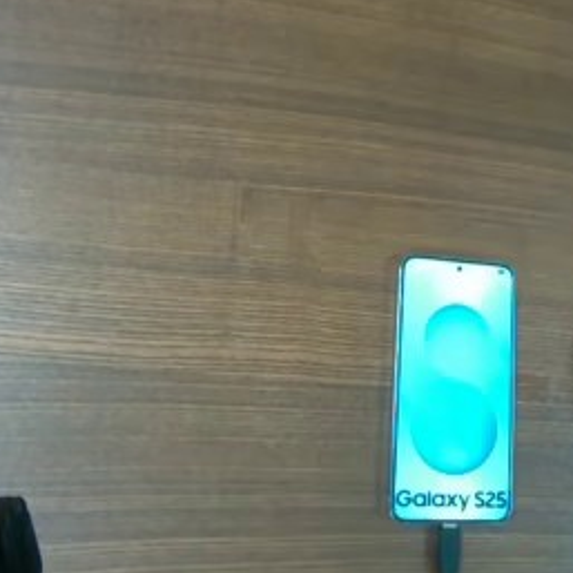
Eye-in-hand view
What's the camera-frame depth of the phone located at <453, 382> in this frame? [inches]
The depth is 16.1 inches.
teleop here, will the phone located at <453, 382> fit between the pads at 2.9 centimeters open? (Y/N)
N
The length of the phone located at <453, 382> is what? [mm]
I make the phone located at <453, 382> about 145 millimeters.
